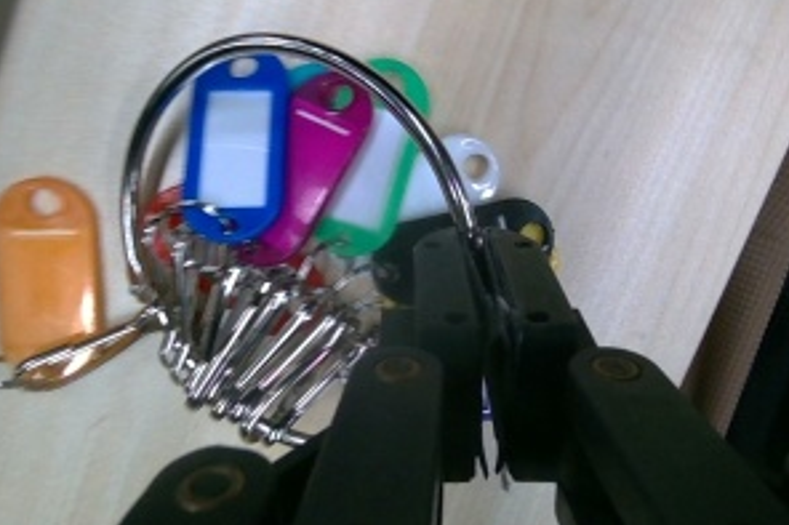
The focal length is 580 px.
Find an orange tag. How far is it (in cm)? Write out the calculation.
Location: (43, 217)
Endpoints: (40, 180), (52, 347)
Apparent size = √((52 − 40)² + (347 − 180)²) = 167 px
Actual size ≈ 4.0 cm
Distance from the camera = focal length × actual size ÷ apparent size = 580 × 4.0 ÷ 167 = 13.9 cm
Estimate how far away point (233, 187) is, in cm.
12.3
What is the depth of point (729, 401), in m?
0.23
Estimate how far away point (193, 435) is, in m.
0.15
